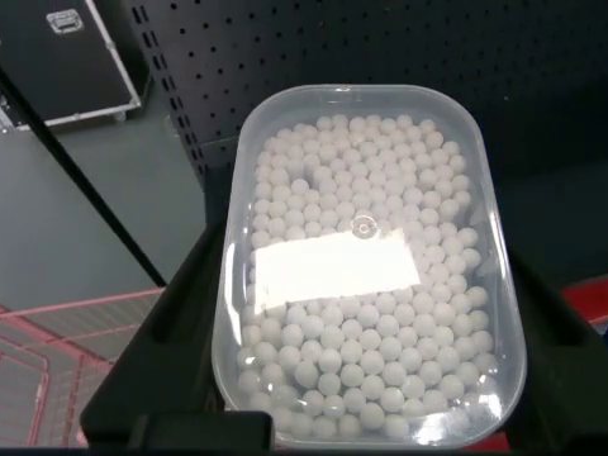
Q: Of point 585,69 and point 593,166, is the latter farther from the camera?
[A] No
[B] Yes
A: [A] No
Q: I need to know which is nearer the camera, point 131,66 or point 186,113.
[A] point 131,66
[B] point 186,113
A: [B] point 186,113
Q: Distance of point 603,77 relative to point 593,166?
[A] 39.9 centimeters
[B] 20.5 centimeters
A: [B] 20.5 centimeters
Q: How distant is point 588,36 from point 551,128?
[A] 46.1 centimeters
[B] 13.9 centimeters
[C] 25.3 centimeters
A: [B] 13.9 centimeters
Q: What is the true 3D distance from point 131,66 to point 585,69?
[A] 72.1 centimeters
[B] 105.7 centimeters
[C] 154.8 centimeters
[D] 226.7 centimeters
A: [D] 226.7 centimeters
Q: So how far away from us is point 588,36 in this picture?
[A] 53.7 centimeters
[B] 24.6 centimeters
A: [A] 53.7 centimeters
Q: Quick one: depth of point 551,128?
[A] 16.1 centimeters
[B] 29.1 centimeters
[C] 52.5 centimeters
A: [C] 52.5 centimeters
